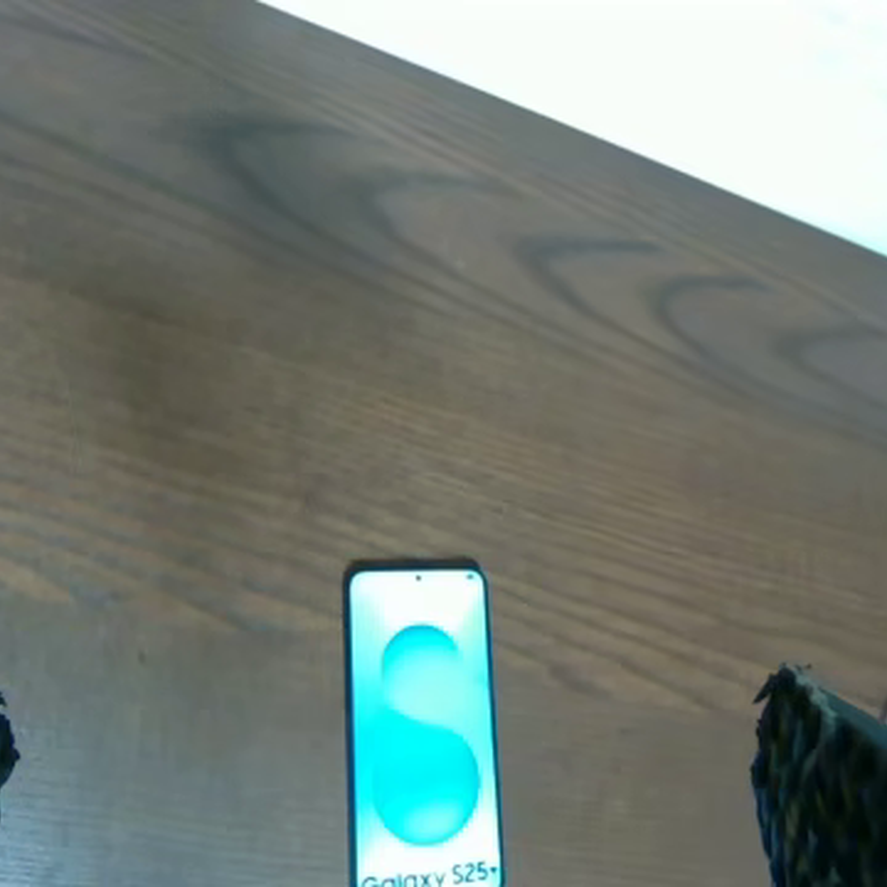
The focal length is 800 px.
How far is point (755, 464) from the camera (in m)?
0.507
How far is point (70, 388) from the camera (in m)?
0.373
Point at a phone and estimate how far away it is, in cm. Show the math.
Position in the image: (420, 654)
Endpoints: (349, 725), (494, 721)
Span in pixels = sqrt((494 - 349)^2 + (725 - 721)^2) = 145 px
True span ≈ 7.3 cm
Depth = focal length * true span / span in pixels = 800 * 7.3 / 145 = 40.3 cm
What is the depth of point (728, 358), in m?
0.520
